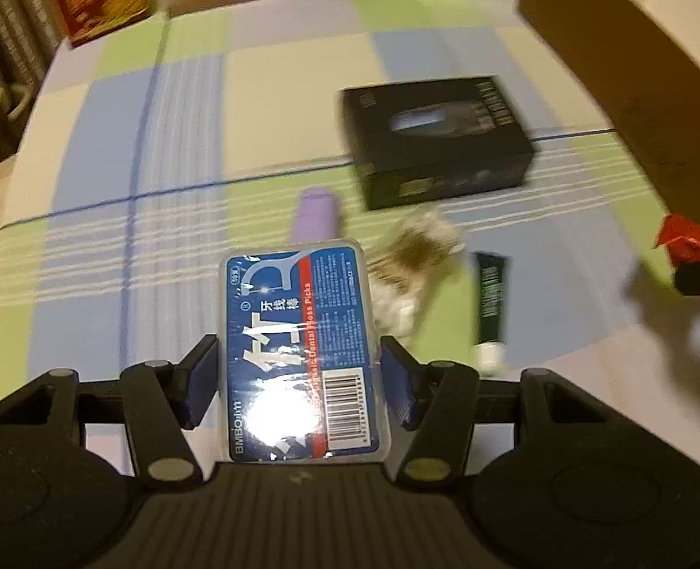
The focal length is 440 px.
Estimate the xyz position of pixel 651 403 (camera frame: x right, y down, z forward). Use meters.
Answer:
(0.200, 0.083, 0.231)

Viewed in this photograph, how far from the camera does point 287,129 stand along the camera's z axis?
32.8 centimetres

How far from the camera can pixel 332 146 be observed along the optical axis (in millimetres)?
322

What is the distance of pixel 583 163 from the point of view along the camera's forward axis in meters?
0.33

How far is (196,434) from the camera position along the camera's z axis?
0.719ft

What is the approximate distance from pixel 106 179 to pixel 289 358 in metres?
0.26

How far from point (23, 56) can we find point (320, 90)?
4.740 ft

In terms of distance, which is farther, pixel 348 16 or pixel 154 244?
pixel 348 16

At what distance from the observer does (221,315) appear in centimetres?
14.6

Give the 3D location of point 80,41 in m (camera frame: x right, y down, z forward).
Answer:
(-0.311, -0.280, 0.382)

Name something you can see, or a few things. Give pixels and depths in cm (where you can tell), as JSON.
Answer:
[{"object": "red packet", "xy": [687, 244]}, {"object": "blue dental floss pick box", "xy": [300, 352], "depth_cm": 14.1}]

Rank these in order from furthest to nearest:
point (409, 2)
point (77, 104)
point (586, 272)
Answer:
point (409, 2) → point (77, 104) → point (586, 272)

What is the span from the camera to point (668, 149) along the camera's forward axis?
0.931 ft

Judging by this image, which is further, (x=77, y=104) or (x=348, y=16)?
(x=348, y=16)

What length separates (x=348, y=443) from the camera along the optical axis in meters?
0.13

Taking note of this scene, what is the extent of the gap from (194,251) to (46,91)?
0.970 ft

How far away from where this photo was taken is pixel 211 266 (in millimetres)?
272

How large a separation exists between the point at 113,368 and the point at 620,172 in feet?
1.37
